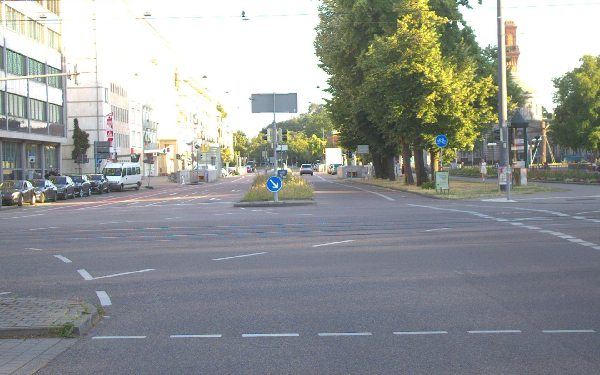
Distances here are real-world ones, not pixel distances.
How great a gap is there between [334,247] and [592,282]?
6.41 metres

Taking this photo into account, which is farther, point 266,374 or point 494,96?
point 494,96

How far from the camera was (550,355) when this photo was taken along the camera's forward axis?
900 centimetres

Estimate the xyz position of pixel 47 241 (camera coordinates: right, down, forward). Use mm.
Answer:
(-5415, 1234, 23096)

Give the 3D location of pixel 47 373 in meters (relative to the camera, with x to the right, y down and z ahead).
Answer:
(-1.92, 1.45, 8.22)

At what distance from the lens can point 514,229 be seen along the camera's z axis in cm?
2285

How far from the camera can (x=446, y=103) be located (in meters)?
60.6

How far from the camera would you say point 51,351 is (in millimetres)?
9204

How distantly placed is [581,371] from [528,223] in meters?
16.8

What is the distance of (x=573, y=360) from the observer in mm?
8700

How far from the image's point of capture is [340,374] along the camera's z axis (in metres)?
8.19

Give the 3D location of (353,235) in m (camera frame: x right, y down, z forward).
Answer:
(1.17, 1.08, 22.51)

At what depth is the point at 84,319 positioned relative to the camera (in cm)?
1046

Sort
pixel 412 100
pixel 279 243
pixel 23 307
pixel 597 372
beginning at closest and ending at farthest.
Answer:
pixel 597 372
pixel 23 307
pixel 279 243
pixel 412 100

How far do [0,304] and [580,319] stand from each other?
6225 millimetres

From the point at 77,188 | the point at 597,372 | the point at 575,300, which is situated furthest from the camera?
the point at 77,188

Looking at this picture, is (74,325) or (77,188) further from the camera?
(77,188)

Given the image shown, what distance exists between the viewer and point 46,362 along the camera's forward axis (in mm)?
8753

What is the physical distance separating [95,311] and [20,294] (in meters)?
3.04

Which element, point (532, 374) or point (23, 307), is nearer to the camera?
point (532, 374)

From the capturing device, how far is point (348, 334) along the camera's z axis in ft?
33.2

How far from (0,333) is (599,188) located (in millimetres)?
44775

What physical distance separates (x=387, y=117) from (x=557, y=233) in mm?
52600
